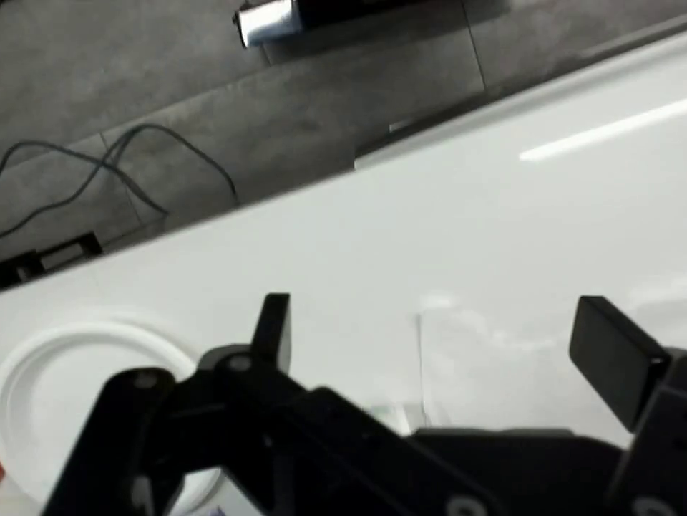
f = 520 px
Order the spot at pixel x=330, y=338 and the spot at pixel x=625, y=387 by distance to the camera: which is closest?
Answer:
The spot at pixel x=625, y=387
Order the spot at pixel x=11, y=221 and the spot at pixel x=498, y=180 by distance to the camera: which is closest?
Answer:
The spot at pixel x=498, y=180
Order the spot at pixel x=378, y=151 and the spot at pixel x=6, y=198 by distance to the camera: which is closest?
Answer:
The spot at pixel x=378, y=151
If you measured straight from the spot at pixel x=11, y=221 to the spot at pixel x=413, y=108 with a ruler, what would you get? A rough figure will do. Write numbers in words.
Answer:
One hundred sixteen centimetres
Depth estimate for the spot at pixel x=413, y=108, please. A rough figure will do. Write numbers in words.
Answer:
One hundred thirty-five centimetres
